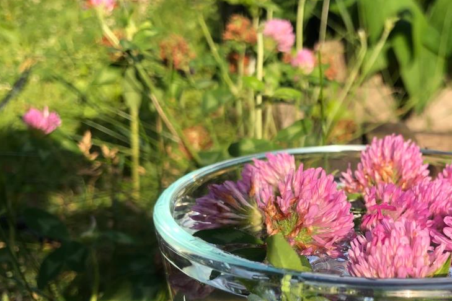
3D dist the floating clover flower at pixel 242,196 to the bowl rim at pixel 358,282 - 2.1 inches
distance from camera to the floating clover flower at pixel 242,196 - 10.7 inches
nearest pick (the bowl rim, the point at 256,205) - the bowl rim
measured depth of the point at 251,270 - 9.4 inches
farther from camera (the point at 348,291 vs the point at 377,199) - the point at 377,199
